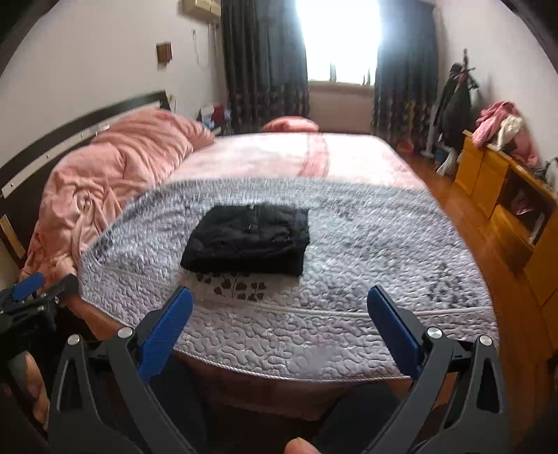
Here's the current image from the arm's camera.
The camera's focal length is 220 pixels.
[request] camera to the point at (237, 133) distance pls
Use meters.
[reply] around 3.278 m
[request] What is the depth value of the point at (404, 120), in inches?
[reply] around 106.5 in
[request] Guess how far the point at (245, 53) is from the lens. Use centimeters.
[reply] around 241.0 cm
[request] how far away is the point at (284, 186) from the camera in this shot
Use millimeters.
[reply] around 897 mm
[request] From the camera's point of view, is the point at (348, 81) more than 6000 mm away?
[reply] nope
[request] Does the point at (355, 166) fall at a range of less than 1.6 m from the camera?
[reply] yep
